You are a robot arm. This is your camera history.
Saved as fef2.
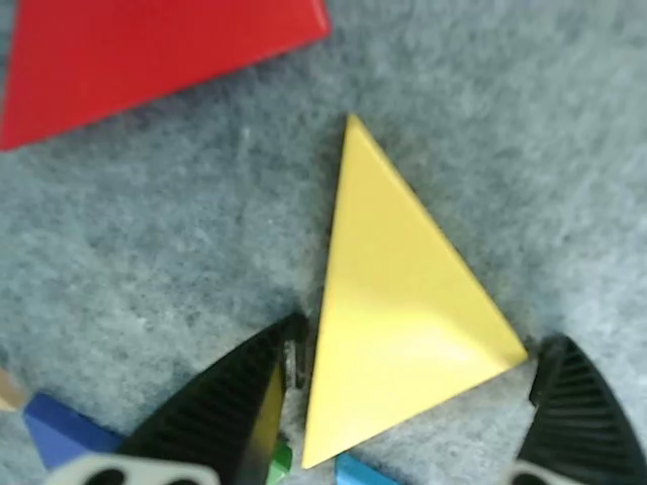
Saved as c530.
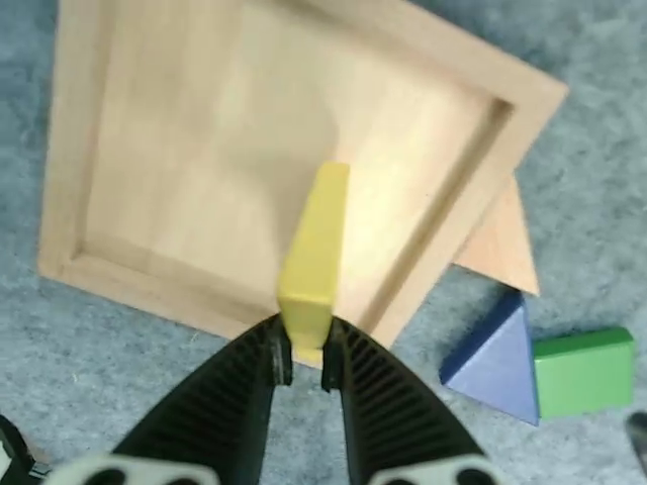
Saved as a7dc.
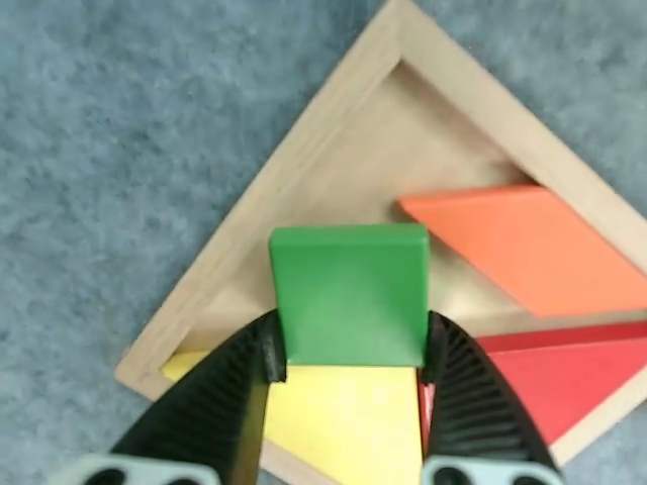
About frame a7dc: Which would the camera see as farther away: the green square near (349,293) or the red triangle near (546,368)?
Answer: red triangle
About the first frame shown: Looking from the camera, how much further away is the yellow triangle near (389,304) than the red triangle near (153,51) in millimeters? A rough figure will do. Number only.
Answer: 23
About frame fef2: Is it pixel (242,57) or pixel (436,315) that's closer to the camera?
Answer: pixel (242,57)
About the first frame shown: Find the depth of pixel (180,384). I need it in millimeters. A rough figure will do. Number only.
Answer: 128
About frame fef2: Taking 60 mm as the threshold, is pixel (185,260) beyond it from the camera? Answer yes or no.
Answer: Yes.
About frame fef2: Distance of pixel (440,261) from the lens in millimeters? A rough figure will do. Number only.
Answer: 100
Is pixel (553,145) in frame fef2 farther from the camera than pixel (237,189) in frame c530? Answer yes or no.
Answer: No.
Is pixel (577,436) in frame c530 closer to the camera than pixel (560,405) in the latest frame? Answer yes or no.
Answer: No.
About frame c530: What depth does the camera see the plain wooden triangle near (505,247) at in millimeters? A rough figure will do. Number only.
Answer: 142
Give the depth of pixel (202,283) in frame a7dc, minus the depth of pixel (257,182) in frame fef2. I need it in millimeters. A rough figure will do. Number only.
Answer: 25
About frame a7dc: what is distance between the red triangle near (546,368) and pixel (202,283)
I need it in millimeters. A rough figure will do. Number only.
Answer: 98
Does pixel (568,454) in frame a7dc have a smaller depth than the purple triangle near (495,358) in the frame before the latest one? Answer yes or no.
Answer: Yes.
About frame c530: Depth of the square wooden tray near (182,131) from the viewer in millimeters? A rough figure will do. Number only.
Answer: 132
